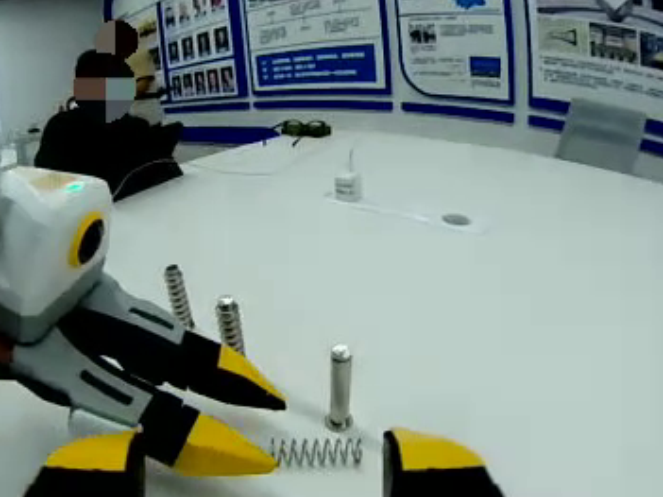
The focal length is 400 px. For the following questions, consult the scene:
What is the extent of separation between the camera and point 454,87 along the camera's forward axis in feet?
6.76

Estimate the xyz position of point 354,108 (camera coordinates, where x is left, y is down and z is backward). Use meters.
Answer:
(-0.169, -0.914, -2.505)

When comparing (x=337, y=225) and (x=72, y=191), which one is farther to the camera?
(x=337, y=225)

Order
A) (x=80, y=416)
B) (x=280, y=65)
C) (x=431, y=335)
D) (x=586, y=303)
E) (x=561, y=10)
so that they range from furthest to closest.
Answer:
(x=280, y=65) → (x=561, y=10) → (x=586, y=303) → (x=431, y=335) → (x=80, y=416)

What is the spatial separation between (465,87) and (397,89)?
0.44 metres

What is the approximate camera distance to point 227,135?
10.874 ft

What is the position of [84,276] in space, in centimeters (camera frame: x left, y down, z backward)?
(11.8, 1.4, -16.4)

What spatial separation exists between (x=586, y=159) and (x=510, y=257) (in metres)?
1.40

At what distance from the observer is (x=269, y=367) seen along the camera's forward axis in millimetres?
274

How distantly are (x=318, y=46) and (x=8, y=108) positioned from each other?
3.51m

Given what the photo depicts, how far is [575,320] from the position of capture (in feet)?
1.01

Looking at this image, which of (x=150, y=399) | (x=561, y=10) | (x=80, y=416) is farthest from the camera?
(x=561, y=10)

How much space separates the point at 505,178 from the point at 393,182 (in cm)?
23.3

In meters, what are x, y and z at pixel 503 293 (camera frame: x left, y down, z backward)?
(-0.165, 0.042, -0.353)

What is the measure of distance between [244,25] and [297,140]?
2.20 metres

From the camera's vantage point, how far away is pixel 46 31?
10.533 feet

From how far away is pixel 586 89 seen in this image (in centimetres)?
161.6

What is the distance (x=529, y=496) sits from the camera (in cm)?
16.6

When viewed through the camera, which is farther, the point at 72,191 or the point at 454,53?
the point at 454,53

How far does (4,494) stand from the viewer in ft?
0.46

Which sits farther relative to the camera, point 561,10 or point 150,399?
point 561,10

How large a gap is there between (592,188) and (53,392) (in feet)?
2.85

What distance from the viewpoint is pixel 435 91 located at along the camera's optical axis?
2.14 metres
